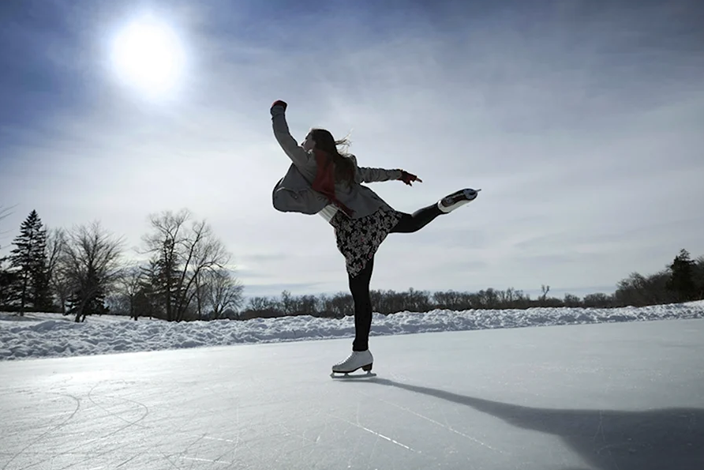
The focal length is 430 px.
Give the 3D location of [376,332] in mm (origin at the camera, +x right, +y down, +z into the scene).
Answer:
(510, 1957, 8595)

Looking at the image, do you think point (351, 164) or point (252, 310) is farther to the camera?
point (252, 310)

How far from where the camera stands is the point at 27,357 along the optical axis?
623cm

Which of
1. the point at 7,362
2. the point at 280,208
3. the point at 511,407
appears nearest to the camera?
the point at 511,407

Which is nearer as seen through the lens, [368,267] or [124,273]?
[368,267]

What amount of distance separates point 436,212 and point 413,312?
10688 millimetres

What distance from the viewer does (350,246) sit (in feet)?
8.99

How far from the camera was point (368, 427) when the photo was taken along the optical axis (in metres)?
1.46

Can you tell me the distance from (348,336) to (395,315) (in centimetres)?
301

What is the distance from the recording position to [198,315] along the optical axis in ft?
86.5

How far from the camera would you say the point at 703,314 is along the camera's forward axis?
407 inches

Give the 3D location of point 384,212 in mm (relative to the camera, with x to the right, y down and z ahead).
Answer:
(219, -150, 2807)

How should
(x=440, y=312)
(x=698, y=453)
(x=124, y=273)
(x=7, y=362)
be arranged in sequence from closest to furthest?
1. (x=698, y=453)
2. (x=7, y=362)
3. (x=440, y=312)
4. (x=124, y=273)

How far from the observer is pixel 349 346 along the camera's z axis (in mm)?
5386

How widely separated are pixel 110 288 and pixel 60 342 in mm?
20041

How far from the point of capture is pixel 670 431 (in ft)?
3.94

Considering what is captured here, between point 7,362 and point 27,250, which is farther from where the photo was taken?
point 27,250

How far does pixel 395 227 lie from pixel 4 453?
211 cm

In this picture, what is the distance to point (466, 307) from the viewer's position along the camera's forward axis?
16270 mm

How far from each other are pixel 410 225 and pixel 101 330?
8453mm

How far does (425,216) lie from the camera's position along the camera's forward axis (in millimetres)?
2772

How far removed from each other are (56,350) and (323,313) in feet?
45.1

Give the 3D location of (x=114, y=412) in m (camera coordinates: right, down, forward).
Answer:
(-1.03, 0.77, 1.91)
